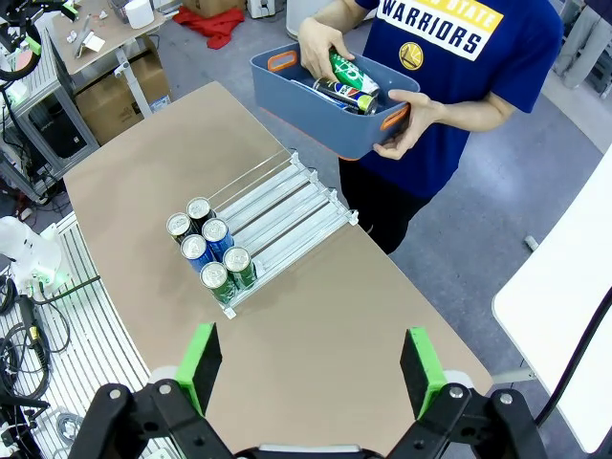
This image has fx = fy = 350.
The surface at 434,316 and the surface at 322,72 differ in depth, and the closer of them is the surface at 322,72.
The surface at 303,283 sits 76.4 cm from the camera.
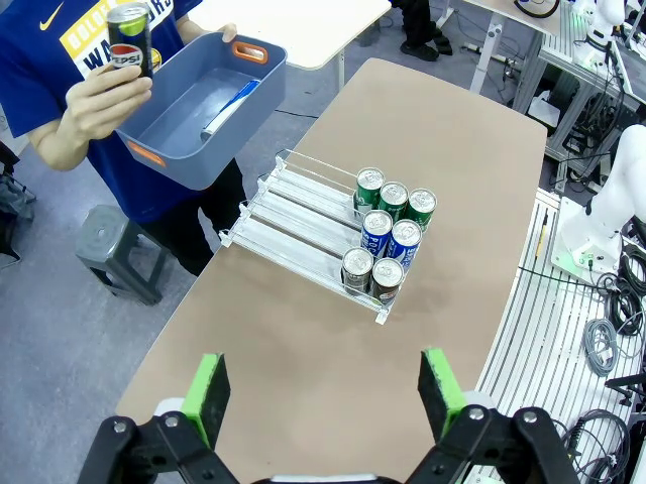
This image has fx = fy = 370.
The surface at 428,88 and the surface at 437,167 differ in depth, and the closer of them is the surface at 437,167.
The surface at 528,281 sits 84.6 cm from the camera.
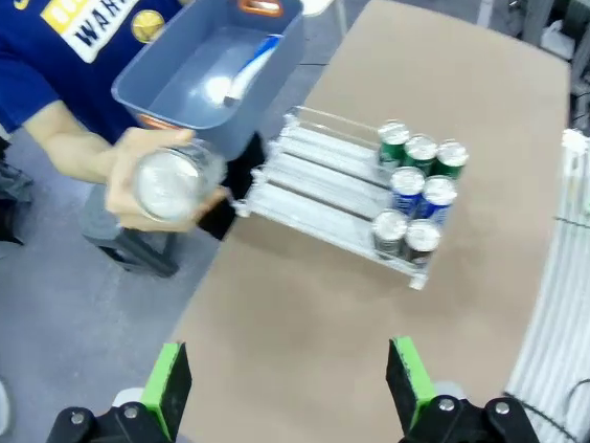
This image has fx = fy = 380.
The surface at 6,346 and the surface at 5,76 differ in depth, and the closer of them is the surface at 5,76.
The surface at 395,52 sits 85.1 cm from the camera.
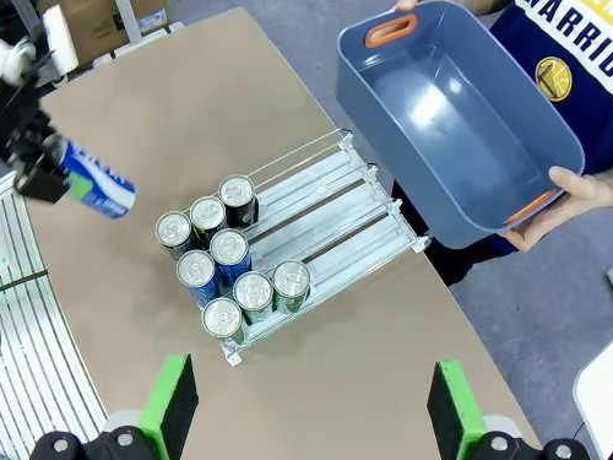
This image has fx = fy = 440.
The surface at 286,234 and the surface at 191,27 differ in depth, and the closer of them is the surface at 286,234.
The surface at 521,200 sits 53.2 cm from the camera.
